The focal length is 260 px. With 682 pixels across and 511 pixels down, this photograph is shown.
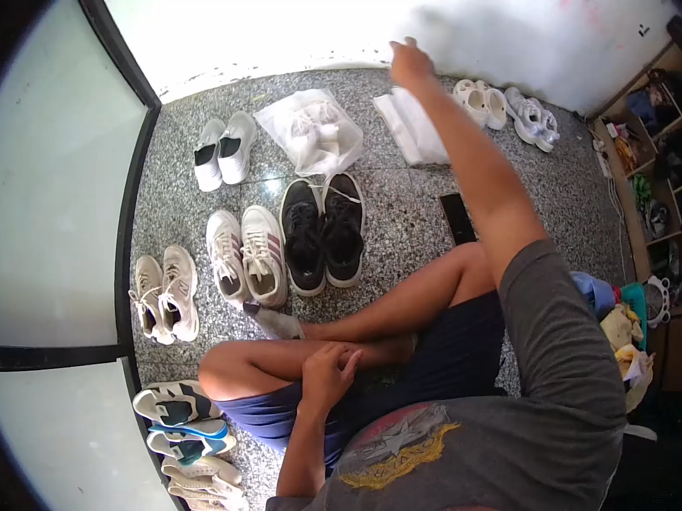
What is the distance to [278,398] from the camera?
0.412 m

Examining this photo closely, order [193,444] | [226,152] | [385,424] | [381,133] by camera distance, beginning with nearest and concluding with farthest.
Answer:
1. [385,424]
2. [193,444]
3. [226,152]
4. [381,133]

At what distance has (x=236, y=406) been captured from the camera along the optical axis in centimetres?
39.7

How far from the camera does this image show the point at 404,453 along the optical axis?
25.9cm

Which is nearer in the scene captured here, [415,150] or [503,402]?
[503,402]

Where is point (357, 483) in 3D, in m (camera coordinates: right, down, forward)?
(0.013, 0.294, 0.241)

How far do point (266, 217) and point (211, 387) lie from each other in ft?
1.389

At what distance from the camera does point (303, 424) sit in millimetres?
385

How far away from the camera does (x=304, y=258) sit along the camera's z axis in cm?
58.4

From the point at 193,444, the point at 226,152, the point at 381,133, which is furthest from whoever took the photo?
the point at 381,133

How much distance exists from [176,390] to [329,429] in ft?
1.408

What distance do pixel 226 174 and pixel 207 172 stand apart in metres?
0.057

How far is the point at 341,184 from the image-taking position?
65.4 centimetres

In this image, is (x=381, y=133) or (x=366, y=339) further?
(x=381, y=133)

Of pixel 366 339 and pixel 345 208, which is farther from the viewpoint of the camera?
pixel 345 208

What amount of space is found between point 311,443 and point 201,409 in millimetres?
358

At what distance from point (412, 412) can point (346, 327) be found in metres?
0.246

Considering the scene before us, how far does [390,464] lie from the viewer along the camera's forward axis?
0.256m

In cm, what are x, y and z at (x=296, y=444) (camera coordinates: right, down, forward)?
(-8.8, 33.8, 37.4)

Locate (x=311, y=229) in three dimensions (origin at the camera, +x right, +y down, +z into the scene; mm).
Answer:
(-68, -59, 587)

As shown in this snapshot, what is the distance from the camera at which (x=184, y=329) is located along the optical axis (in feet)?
1.820

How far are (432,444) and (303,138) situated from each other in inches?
27.23

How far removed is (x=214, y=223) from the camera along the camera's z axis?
0.637 meters
